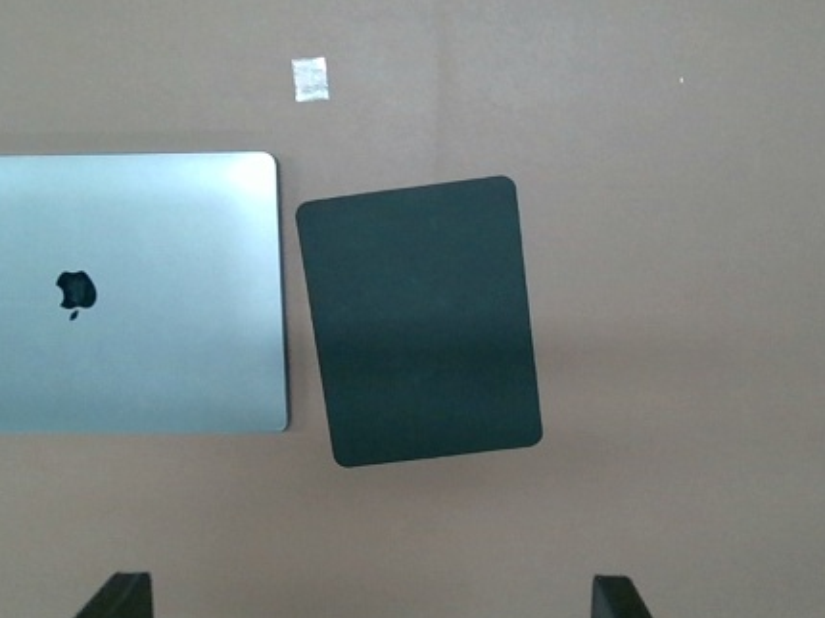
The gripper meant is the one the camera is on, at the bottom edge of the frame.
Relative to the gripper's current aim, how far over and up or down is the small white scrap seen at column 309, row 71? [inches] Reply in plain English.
Move 3 in to the left and 8 in up.
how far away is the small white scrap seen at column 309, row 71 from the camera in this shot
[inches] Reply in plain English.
Roughly 21 in.
